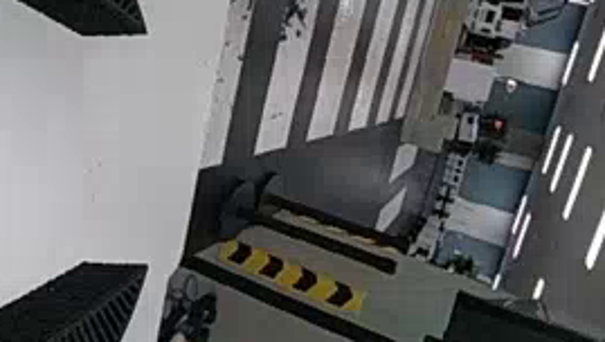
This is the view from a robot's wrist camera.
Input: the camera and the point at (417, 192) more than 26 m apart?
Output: No
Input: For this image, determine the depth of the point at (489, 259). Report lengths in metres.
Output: 13.952 m
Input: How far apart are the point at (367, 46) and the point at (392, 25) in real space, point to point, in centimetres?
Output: 70.7 cm
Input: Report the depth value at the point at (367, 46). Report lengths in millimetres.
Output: 3902 mm
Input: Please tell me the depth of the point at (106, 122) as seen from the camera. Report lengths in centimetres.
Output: 51.6 cm
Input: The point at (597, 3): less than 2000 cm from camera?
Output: Yes
